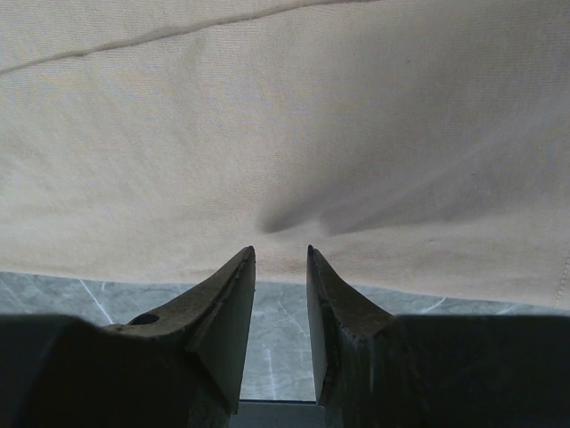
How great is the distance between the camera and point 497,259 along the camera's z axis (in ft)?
0.502

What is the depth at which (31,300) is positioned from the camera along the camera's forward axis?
0.271 metres

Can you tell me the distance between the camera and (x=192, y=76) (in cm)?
12.4

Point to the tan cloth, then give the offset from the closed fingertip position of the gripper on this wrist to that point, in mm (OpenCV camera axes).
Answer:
(268, 116), offset (-3, -54, -20)

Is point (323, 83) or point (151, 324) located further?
point (323, 83)

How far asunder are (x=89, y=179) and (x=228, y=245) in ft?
0.244

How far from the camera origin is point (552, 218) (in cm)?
13.4

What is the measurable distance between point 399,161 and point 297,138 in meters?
0.039

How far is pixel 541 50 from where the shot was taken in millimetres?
99

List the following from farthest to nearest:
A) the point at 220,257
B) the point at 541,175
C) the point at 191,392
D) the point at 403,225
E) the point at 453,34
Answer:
the point at 220,257 → the point at 403,225 → the point at 541,175 → the point at 453,34 → the point at 191,392

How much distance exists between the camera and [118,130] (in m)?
0.146

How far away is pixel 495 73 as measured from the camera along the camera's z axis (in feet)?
0.345

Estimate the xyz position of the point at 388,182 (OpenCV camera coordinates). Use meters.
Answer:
(0.038, -0.012, 0.138)

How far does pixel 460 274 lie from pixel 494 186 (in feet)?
0.168

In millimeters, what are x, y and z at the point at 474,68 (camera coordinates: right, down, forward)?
(55, -44, 105)

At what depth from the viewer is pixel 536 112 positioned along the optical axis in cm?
11.0

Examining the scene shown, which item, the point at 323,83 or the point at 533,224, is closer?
the point at 323,83

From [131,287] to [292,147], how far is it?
0.159 meters
